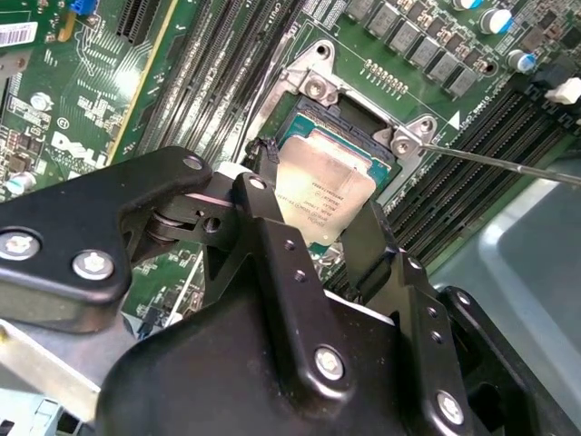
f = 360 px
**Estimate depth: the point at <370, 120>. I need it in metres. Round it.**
Close to 0.16 m.

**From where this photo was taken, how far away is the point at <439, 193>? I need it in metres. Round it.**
I'd estimate 0.18 m.

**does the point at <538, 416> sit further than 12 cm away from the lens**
No.

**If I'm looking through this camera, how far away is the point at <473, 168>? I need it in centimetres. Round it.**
Estimated at 17 cm.

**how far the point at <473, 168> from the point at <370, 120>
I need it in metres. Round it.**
Looks like 0.05 m.

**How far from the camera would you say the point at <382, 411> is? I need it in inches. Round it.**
Looks like 3 in.

